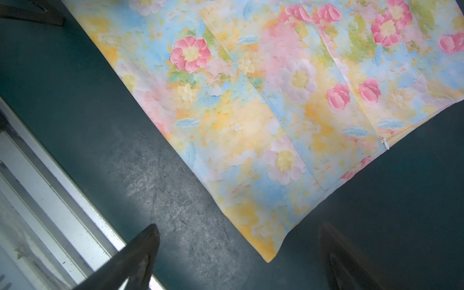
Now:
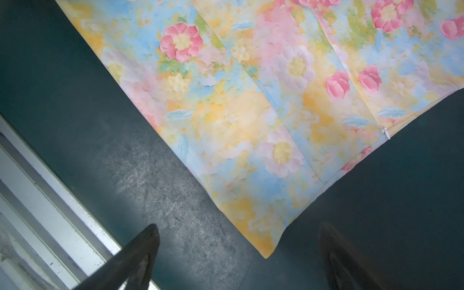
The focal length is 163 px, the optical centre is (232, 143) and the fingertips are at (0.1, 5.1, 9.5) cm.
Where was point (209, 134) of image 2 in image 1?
[215, 142]
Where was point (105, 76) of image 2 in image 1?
[118, 86]
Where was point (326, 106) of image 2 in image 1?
[327, 117]
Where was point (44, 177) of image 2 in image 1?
[59, 180]
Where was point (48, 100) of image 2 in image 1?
[64, 108]
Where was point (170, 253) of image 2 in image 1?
[176, 255]
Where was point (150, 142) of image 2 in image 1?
[159, 149]
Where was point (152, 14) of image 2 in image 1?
[164, 27]
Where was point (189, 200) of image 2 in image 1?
[195, 205]
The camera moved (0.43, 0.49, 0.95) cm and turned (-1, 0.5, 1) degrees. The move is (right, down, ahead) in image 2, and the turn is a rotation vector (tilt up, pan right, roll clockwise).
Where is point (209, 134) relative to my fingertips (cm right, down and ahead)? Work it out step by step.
Match in image 1: (215, 142)
Lens distortion: small
Corrected for the turn = (215, 142) rotated by (1, -0.5, -1) degrees = (214, 139)
Parallax in x = 214 − 209 = 5 px, too small to triangulate
Estimated depth ≈ 18.5 cm
Right of the camera ≈ -2.7 cm
Down from the camera ≈ -0.9 cm
Offset = (right, down, depth) − fingertips = (-2.7, -0.9, 18.5) − (0.1, 5.1, 9.5) = (-2.8, -6.0, 9.0) cm
If I closed now, would that point be between the fingertips? no
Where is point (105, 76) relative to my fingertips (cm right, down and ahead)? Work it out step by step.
Match in image 1: (118, 86)
Lens distortion: small
Corrected for the turn = (118, 86) rotated by (1, -0.5, -1) degrees = (114, 84)
Parallax in x = 114 − 105 = 9 px, too small to triangulate
Estimated depth ≈ 19.0 cm
Right of the camera ≈ -15.0 cm
Down from the camera ≈ -7.3 cm
Offset = (right, down, depth) − fingertips = (-15.0, -7.3, 19.0) − (0.1, 5.1, 9.5) = (-15.1, -12.4, 9.5) cm
If I closed now, would that point be between the fingertips? no
